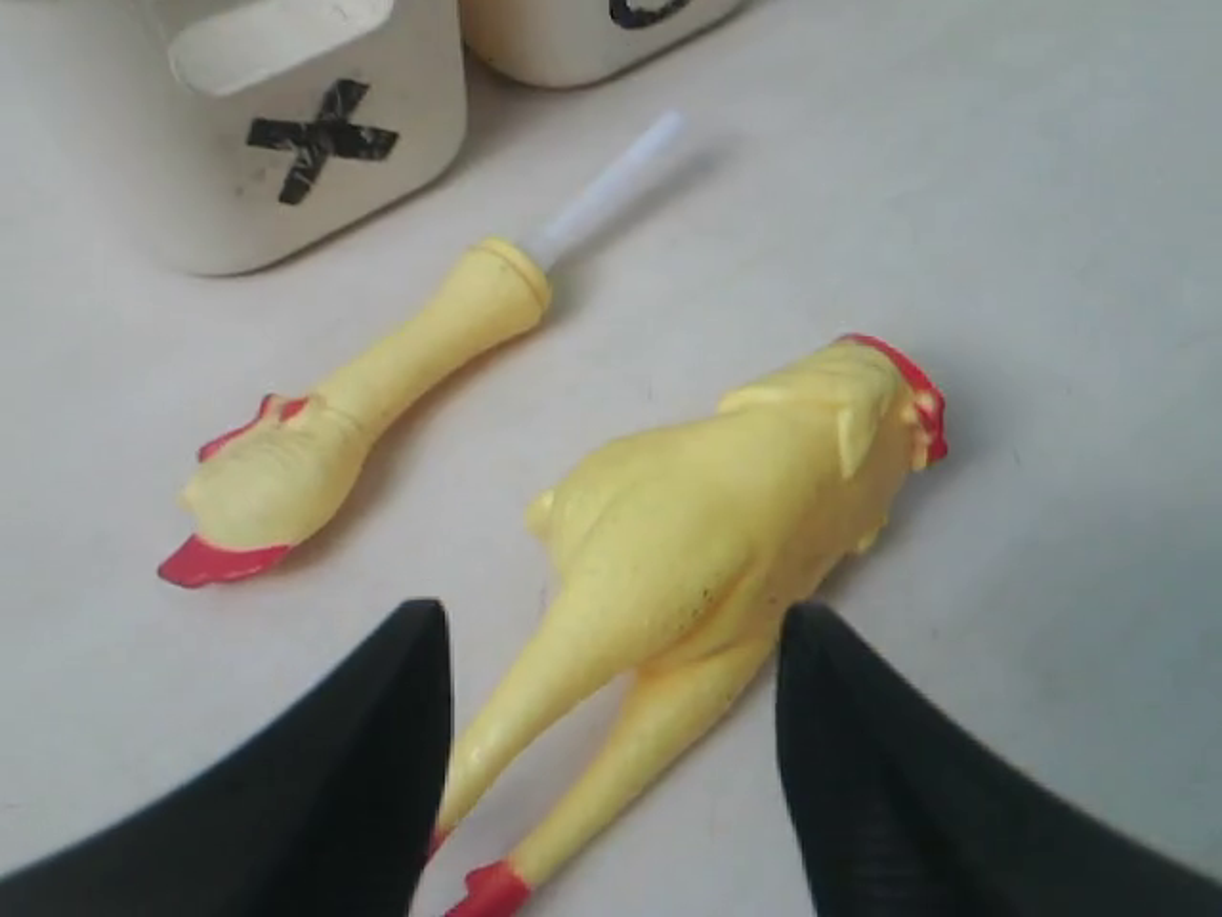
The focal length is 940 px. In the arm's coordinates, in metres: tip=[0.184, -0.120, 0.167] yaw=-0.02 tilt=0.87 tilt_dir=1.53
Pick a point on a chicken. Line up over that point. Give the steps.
Chicken: pixel (690, 530)
Going straight down, the gripper lands at: (602, 819)
Gap right in the picture ~ 0.021 m
Gap up in the picture ~ 0.059 m
Picture right, in the arm's axes = (cos(yaw), sin(yaw)) = (cos(-0.02), sin(-0.02)) = (1.000, -0.020)
Picture up, in the arm's axes = (-sin(yaw), cos(yaw)) = (0.020, 1.000)
Move = gap right * picture right + gap up * picture up = 0.021 * (1.000, -0.020) + 0.059 * (0.020, 1.000) = (0.022, 0.059) m
Goal = tip + move = (0.184, -0.120) + (0.022, 0.059) = (0.206, -0.061) m
Distance to move = sqrt(0.022**2 + 0.059**2) = 0.063 m
Lined up already (within 0.02 m)? 0.063 >= 0.02, so no
